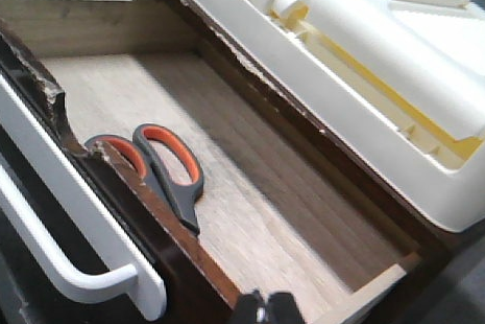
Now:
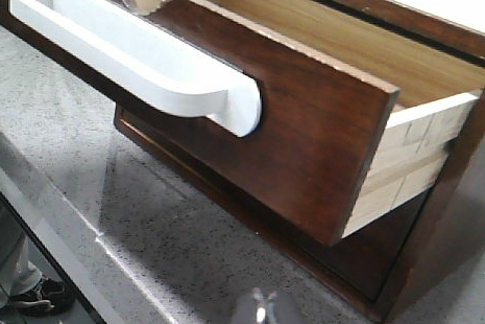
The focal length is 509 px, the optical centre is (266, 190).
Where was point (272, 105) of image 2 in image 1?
[177, 305]
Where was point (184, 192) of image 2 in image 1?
hidden
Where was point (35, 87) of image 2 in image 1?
out of view
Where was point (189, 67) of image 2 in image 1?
[106, 235]
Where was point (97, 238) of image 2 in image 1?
[21, 310]
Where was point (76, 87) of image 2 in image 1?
hidden
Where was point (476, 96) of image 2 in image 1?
[404, 273]
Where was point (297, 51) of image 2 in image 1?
[205, 278]
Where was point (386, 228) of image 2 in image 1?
out of view
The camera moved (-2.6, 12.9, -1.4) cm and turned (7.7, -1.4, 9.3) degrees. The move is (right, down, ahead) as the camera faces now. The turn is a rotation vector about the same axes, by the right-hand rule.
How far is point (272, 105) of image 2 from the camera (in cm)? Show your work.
Same point in image 1: (177, 305)
Lens distortion: small
Without the rotation = (177, 305) rotated by (-7.7, 1.4, -9.3) degrees = (212, 391)
Parallax in y = 391 - 105 = 286 px
Pixels from centre = 391 - 190 = 201 px
Depth = (focal length * move down - pixels from centre * move ahead) / parallax = (509 * 12.9 - 201 * (-1.4)) / 286 = (6566.1 - (-281.4)) / 286 = 6847.5 / 286 = 23.9 cm
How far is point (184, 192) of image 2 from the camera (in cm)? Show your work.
Same point in image 1: hidden, so can't triangulate
Estimated depth: about 46.7 cm
